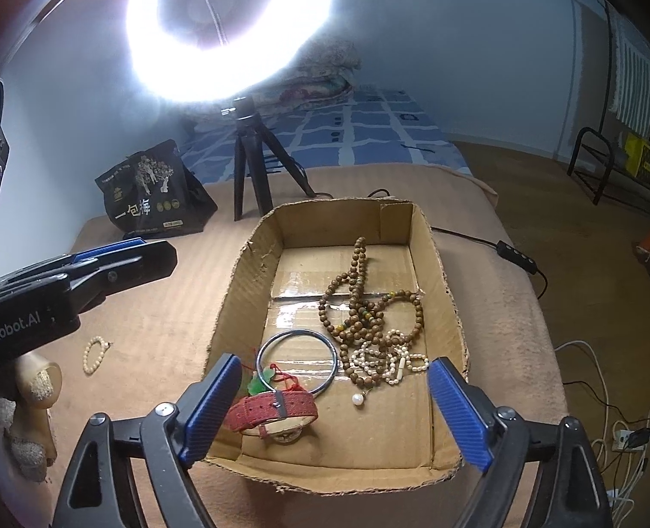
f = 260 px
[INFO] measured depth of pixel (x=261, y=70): 216 mm.
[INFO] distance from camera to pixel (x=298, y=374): 213 mm.
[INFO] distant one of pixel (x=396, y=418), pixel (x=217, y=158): Pixel (x=217, y=158).
